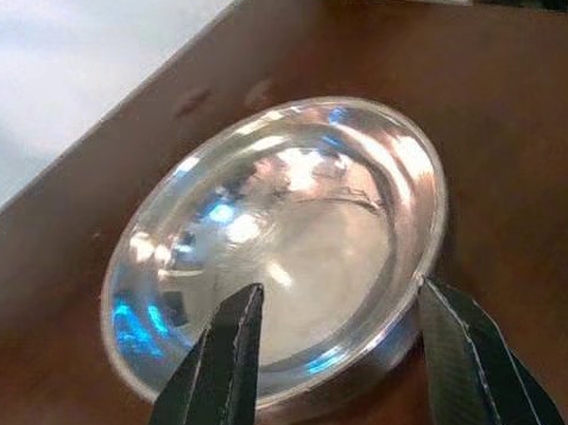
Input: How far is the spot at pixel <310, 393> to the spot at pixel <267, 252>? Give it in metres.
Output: 0.103 metres.
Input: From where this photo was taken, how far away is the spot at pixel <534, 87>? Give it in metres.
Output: 0.247 metres.
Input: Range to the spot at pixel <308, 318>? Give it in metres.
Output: 0.217 metres.
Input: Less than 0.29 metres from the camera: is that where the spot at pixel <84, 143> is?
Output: No.
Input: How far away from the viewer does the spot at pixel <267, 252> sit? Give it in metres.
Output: 0.256 metres.
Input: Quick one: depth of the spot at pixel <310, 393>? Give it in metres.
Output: 0.163 metres.
